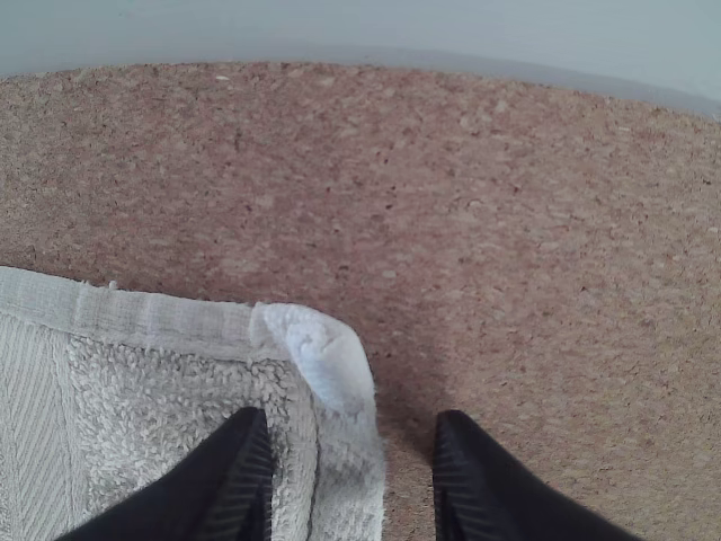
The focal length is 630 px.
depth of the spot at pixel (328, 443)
0.103m
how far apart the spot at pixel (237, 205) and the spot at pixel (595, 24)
0.068m
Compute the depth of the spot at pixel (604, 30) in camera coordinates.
0.088m
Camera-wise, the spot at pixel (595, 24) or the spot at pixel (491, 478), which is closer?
the spot at pixel (491, 478)
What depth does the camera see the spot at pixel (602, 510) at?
0.101m
